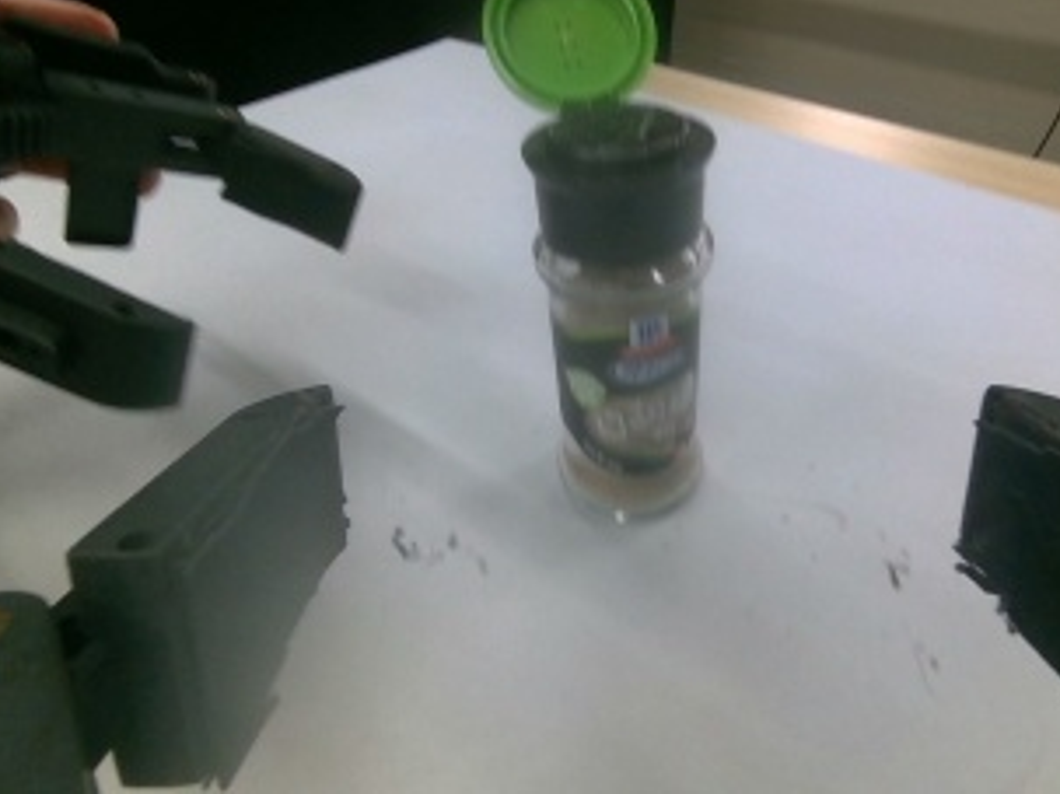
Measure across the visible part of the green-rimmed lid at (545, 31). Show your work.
Real size ~ 4.2 cm
Edge pixels: (484, 31), (655, 31)
Size in the image = 655 - 484 = 171 px
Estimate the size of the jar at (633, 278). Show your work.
Real size ~ 10.6 cm
Edge pixels: (613, 107), (661, 510)
Size in the image = sqrt((661 - 613)**2 + (510 - 107)**2) = 406 px
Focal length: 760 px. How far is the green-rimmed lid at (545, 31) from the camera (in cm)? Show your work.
Depth = focal length * real size / size in the image = 760 * 4.2 / 171 = 18.7 cm
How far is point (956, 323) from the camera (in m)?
0.278
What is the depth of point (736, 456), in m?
0.231
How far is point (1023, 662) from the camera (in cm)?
17.6
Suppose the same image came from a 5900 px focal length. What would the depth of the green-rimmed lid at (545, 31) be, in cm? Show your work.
Depth = focal length * real size / size in the image = 5900 * 4.2 / 171 = 144.9 cm
